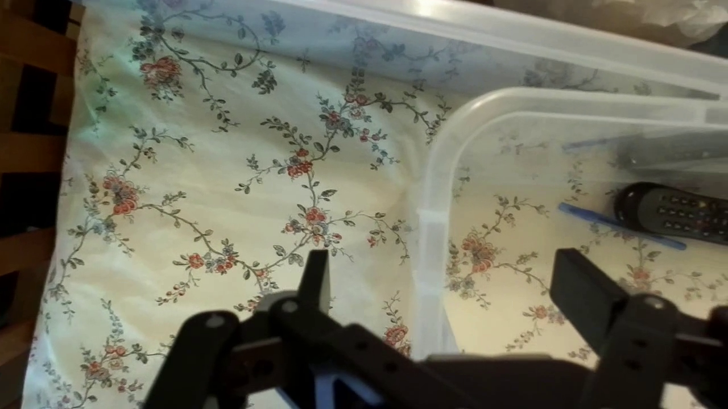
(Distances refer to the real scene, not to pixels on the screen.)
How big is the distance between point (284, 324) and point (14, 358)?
0.47 metres

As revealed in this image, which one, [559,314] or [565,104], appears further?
[559,314]

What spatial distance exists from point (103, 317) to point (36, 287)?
9.0 centimetres

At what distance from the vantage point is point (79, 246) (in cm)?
40.3

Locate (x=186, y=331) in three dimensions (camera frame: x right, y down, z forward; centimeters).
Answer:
(-4.4, 3.1, 10.3)

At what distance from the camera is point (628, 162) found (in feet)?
1.34

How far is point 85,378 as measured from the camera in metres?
0.41

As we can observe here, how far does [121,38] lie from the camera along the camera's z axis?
0.38 metres

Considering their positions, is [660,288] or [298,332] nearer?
[298,332]

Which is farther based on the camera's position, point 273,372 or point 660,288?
point 660,288

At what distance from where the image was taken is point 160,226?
401 millimetres

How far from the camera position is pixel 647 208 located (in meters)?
0.39

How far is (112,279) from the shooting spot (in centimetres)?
40.5

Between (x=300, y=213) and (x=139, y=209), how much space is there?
153mm

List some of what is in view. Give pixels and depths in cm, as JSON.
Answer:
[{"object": "remote control", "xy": [677, 211], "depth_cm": 39.5}]

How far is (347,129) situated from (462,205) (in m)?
0.14

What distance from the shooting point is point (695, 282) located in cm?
43.3

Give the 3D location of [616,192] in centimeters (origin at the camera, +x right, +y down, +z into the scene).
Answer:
(25.0, -1.5, 41.8)
